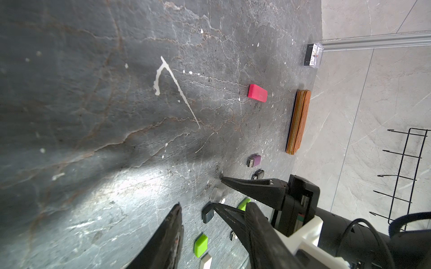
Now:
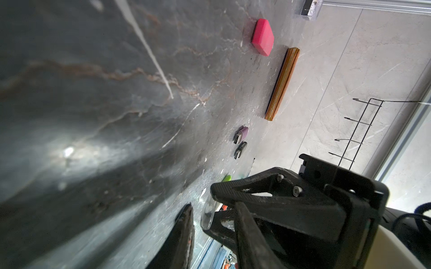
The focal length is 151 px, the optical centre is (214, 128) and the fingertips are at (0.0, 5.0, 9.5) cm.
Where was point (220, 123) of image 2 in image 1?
[231, 147]
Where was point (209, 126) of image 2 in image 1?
[222, 147]
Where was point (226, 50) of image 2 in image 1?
[228, 104]
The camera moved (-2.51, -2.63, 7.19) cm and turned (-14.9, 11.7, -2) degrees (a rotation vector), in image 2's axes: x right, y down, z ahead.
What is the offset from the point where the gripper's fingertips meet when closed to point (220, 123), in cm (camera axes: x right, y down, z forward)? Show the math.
Match in image 1: (231, 147)
Lens distortion: small
Without the rotation = (231, 147) rotated by (14.9, -11.7, 2) degrees = (200, 107)
Shift in x = 200 - 220 = -20 px
Pixels from centre = 200 - 214 = -14 px
Depth = (focal length * move right - pixels from centre * move ahead) / shift = (151 * (-2.51) - (-14) * 7.19) / (-20) = (-379.01 - (-100.66)) / (-20) = -278.35 / (-20) = 13.9 cm
Right of the camera = (x - centre x) * depth / focal length = (220 - 214) * 13.9 / 151 = 0.6 cm
Down from the camera = (y - centre y) * depth / focal length = (123 - 128) * 13.9 / 151 = -0.5 cm
Offset = (right, down, depth) - fingertips = (0.6, -0.5, 13.9) - (0.0, 5.0, 9.5) = (0.6, -5.5, 4.4) cm
Would closing now pinch that exact spot? no
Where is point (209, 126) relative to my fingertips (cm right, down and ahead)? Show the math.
Match in image 1: (222, 147)
Lens distortion: small, but non-square pixels can throw off triangulation
Estimated depth: about 11.6 cm
Right of the camera = (x - centre x) * depth / focal length = (209 - 214) * 11.6 / 151 = -0.4 cm
Down from the camera = (y - centre y) * depth / focal length = (126 - 128) * 11.6 / 151 = -0.2 cm
Offset = (right, down, depth) - fingertips = (-0.4, -0.2, 11.6) - (0.0, 5.0, 9.5) = (-0.4, -5.2, 2.1) cm
Would closing now pinch that exact spot? no
